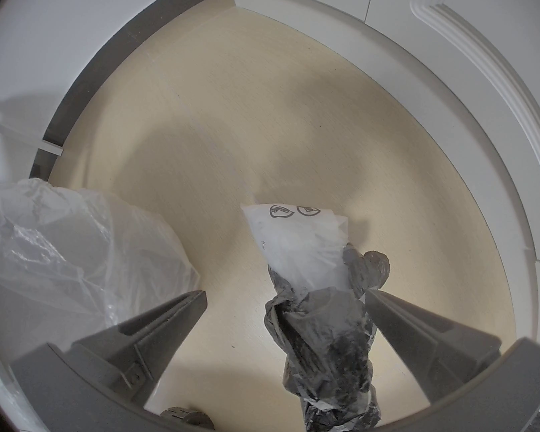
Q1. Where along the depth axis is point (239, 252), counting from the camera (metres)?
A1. 0.221 metres

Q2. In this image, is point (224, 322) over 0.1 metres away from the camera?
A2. yes

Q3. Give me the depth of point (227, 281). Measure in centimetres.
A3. 22.2 centimetres

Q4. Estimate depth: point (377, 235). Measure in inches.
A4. 7.5 inches

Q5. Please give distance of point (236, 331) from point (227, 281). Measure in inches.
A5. 2.9 inches

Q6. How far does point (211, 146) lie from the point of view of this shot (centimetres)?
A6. 23.9 centimetres

